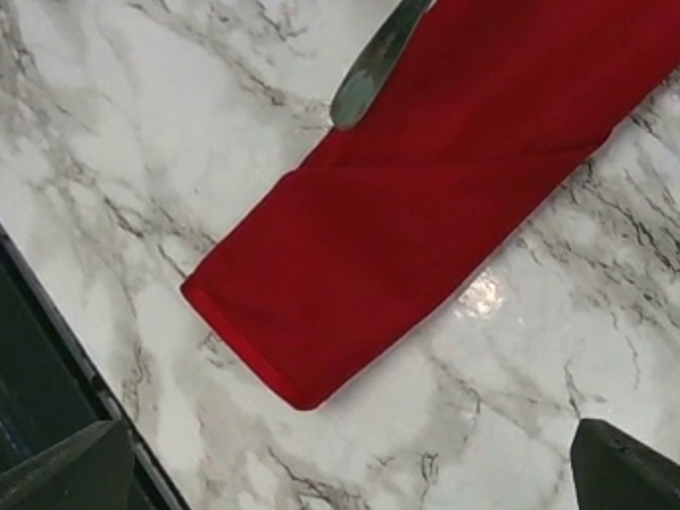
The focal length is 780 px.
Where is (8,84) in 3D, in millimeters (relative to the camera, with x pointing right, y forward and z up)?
(-174, 429, 89)

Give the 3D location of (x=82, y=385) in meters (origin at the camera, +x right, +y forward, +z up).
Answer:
(-0.138, 0.420, -0.071)

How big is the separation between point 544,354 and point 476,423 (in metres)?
0.04

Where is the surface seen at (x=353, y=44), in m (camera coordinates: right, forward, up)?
(0.006, 0.332, 0.086)

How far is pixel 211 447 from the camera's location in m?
0.38

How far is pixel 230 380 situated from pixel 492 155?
0.17 m

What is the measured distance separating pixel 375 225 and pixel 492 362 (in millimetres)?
72

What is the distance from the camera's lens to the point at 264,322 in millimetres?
333

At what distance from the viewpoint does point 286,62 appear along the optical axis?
34.8 centimetres

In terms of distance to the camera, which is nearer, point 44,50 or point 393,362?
point 393,362

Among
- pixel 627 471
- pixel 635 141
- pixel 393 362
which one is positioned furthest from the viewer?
pixel 393 362

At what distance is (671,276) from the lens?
0.28 meters

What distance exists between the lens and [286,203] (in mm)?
328

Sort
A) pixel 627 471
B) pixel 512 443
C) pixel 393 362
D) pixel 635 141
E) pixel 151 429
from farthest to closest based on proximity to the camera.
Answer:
pixel 151 429
pixel 393 362
pixel 512 443
pixel 635 141
pixel 627 471

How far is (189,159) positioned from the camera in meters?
0.38

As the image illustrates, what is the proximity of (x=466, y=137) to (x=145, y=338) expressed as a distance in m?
0.20

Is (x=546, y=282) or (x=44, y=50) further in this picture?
(x=44, y=50)

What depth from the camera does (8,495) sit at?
0.342ft

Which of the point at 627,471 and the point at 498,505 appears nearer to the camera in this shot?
the point at 627,471

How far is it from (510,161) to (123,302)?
21.3 cm

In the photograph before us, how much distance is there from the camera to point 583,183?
0.29 m

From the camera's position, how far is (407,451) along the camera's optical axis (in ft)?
1.08
